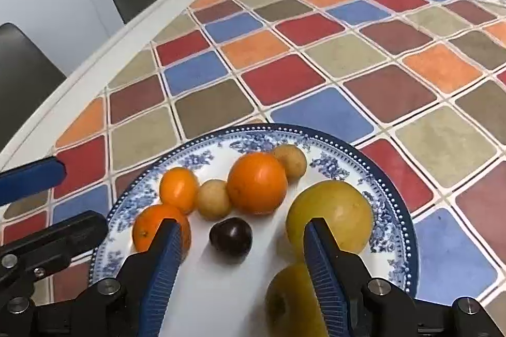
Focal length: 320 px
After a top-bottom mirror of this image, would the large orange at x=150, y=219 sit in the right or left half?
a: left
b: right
a: left
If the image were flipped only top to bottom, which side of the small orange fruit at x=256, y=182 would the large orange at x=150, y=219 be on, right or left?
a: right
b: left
b: left
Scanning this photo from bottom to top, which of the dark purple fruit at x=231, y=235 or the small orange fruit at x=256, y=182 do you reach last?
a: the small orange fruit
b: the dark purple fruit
a: the small orange fruit
